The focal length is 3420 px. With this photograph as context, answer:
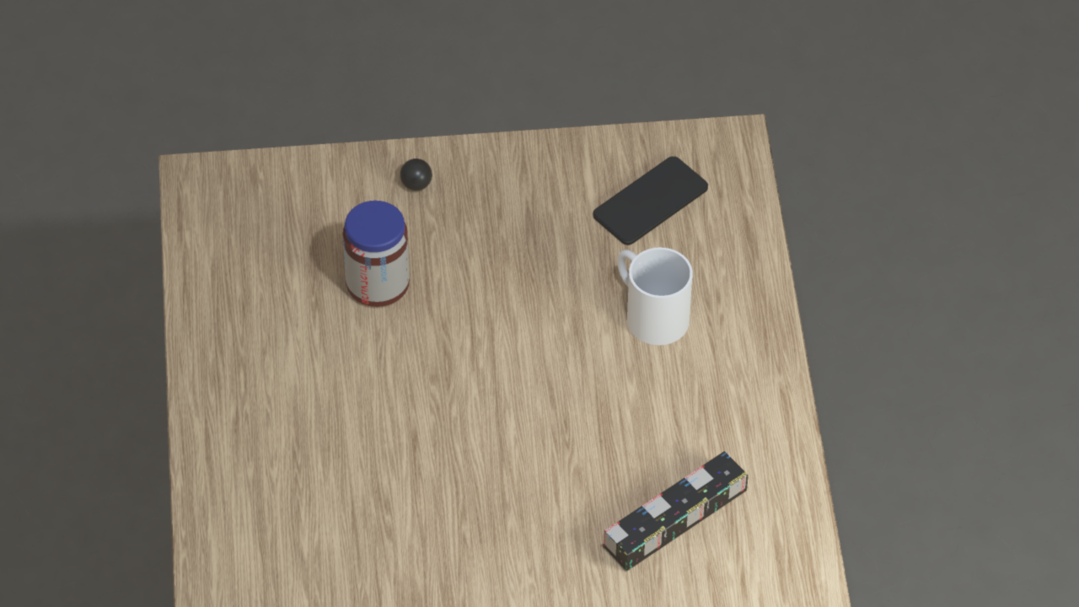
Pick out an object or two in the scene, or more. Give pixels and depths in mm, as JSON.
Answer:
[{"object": "mug", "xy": [657, 294], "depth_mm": 4394}, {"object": "ball", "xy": [416, 174], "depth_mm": 4470}]

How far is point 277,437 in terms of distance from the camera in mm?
4263

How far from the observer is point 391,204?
4326mm

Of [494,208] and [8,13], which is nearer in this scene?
[494,208]

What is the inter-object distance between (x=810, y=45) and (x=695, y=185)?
1126 mm

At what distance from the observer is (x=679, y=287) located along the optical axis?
171.81 inches

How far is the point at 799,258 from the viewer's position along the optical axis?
5304 mm

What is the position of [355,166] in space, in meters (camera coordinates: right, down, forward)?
(-0.244, -0.181, 4.527)

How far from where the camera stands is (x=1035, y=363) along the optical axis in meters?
5.18

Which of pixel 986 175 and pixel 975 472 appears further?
pixel 986 175

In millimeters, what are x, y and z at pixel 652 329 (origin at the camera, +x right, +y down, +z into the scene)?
(142, 33, 4327)

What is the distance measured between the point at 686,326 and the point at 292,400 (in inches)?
20.10

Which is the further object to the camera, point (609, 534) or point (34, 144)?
point (34, 144)

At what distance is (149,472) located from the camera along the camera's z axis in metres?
5.05

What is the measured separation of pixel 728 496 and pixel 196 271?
76.5 cm

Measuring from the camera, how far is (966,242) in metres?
5.33

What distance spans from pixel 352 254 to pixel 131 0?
57.06 inches

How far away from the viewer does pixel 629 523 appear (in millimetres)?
4144
